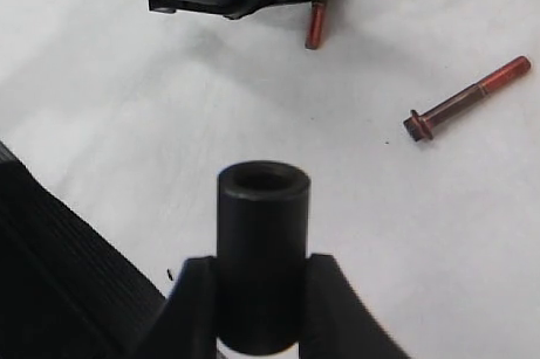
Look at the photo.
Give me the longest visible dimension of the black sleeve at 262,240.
37mm
